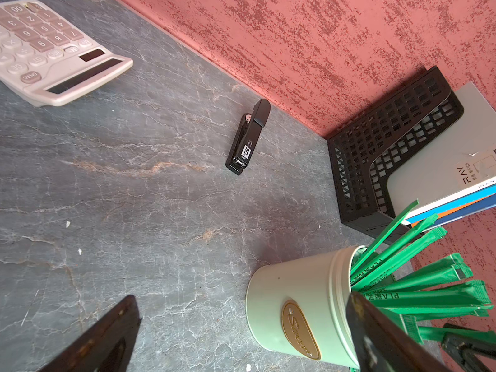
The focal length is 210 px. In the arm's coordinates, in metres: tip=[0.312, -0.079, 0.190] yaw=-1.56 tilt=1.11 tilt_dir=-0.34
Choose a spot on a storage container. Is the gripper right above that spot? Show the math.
Storage container: pixel (294, 300)
Going straight down, the gripper lands at: (144, 311)
Offset right in the image ≈ 0.130 m
Offset up in the image ≈ 0.010 m
Image right, in the arm's axes = (cos(yaw), sin(yaw)) = (cos(-1.56), sin(-1.56)) = (0.011, -1.000)
Image up, in the arm's axes = (-sin(yaw), cos(yaw)) = (1.000, 0.011)
Move = offset right × image right + offset up × image up = 0.130 × (0.011, -1.000) + 0.010 × (1.000, 0.011) = (0.011, -0.130) m
Goal = tip + move = (0.312, -0.079) + (0.011, -0.130) = (0.323, -0.209) m
Distance to move = √(0.011² + (-0.130)²) = 0.130 m
Lined up (within 0.02 m)? 0.130 ≥ 0.02, so no
